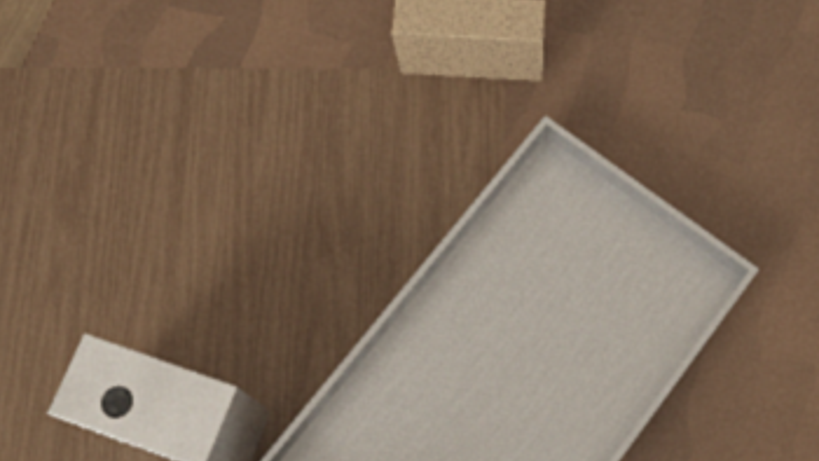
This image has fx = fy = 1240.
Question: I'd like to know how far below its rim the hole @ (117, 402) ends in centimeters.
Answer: 2.2

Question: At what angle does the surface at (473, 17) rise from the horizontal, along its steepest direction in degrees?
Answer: 0

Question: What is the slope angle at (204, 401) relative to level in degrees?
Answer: 0

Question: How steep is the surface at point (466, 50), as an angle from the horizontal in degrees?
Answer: 90

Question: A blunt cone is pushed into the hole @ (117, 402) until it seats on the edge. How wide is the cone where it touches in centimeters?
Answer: 1.3

